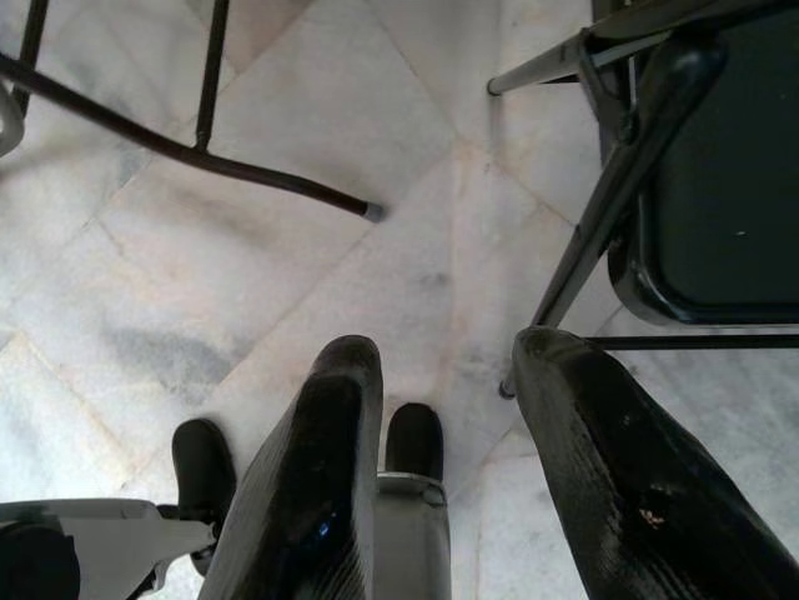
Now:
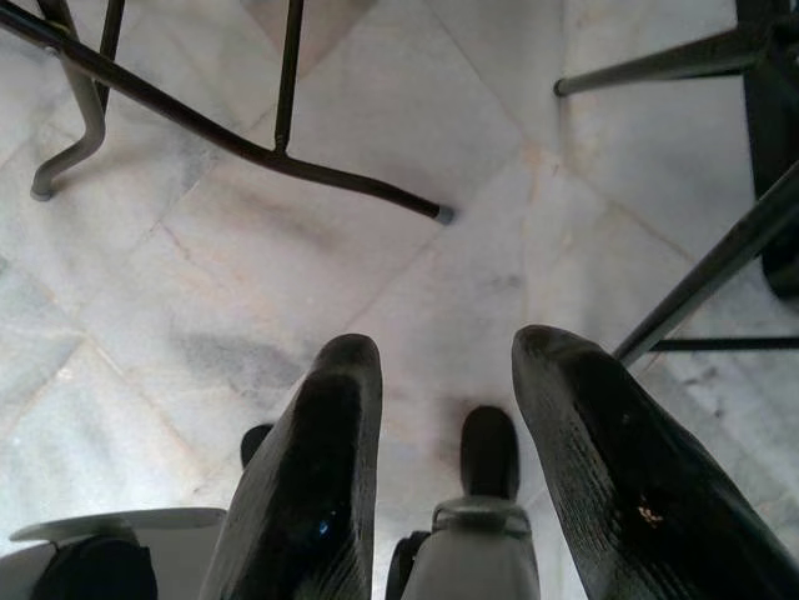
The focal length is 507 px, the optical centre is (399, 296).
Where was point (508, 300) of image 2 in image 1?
[436, 298]
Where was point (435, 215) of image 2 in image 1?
[363, 213]
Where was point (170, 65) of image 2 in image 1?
[108, 58]
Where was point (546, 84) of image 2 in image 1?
[480, 82]
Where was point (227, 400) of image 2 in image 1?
[157, 395]
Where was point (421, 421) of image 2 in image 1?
hidden
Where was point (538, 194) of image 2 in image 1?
[469, 192]
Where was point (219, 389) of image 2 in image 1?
[148, 384]
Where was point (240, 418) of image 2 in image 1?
[169, 413]
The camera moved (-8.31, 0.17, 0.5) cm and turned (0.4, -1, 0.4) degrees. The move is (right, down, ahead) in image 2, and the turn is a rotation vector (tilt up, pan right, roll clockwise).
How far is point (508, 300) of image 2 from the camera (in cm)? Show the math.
In image 1: (436, 298)
Lens distortion: small
Corrected for the turn = (436, 298) rotated by (-0.4, 1, -0.4) degrees = (445, 301)
Disparity in x = 445 - 508 = -63 px
Pixels from centre = 445 - 399 = 46 px
Depth = (focal length · move right - pixels from centre · move ahead) / disparity = (507 · (-8.31) - 46 · 0.5) / (-63) = (-4213.17 - 23) / (-63) = -4236.17 / (-63) = 67.2 cm
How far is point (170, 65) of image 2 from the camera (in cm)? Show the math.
In image 1: (108, 58)
Lens distortion: small
Corrected for the turn = (108, 58) rotated by (-0.4, 1, -0.4) degrees = (119, 67)
Disparity in x = 119 - 170 = -51 px
Pixels from centre = 119 - 399 = -280 px
Depth = (focal length · move right - pixels from centre · move ahead) / disparity = (507 · (-8.31) - (-280) · 0.5) / (-51) = (-4213.17 - (-140)) / (-51) = -4073.17 / (-51) = 79.9 cm
